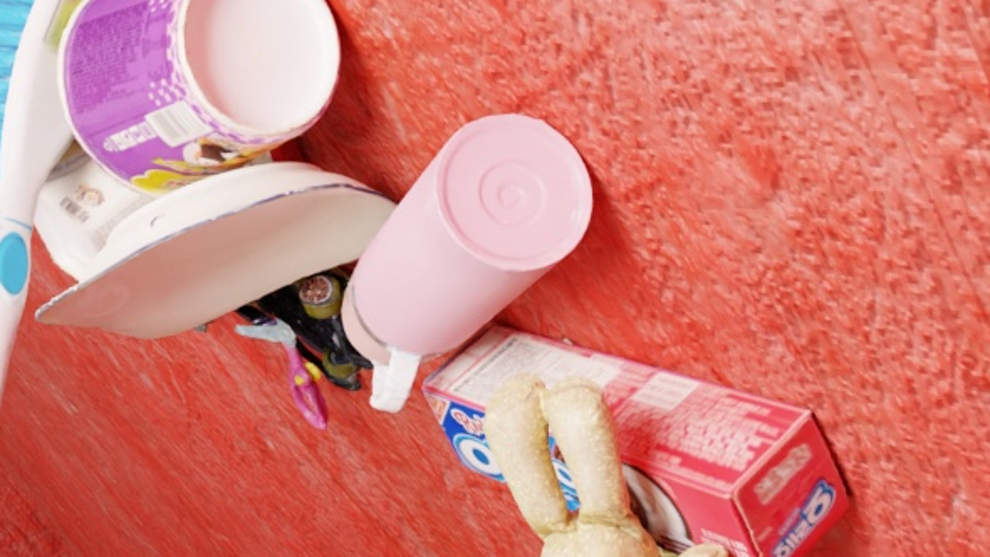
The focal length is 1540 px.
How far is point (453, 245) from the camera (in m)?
0.653
